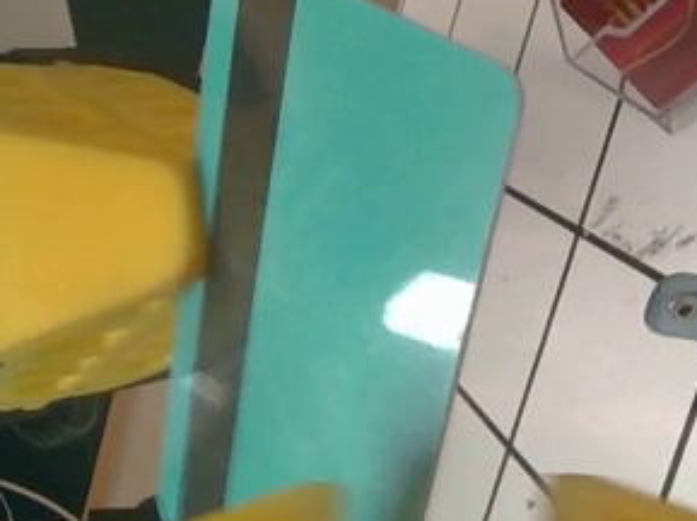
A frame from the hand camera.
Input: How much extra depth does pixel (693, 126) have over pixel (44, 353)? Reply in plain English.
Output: How much farther pixel (693, 126) is than pixel (44, 353) from the camera: 20.2 centimetres.
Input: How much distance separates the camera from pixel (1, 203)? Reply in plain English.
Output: Pixel (1, 203) is at a depth of 12.6 centimetres.
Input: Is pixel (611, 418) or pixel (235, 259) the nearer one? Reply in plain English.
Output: The nearer to the camera, of pixel (611, 418) and pixel (235, 259), is pixel (235, 259).
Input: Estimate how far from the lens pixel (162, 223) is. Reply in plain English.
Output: Relative to the camera, pixel (162, 223) sits at a depth of 12.4 centimetres.
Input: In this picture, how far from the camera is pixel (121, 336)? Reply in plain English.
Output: Relative to the camera, pixel (121, 336) sits at a depth of 13.8 centimetres.
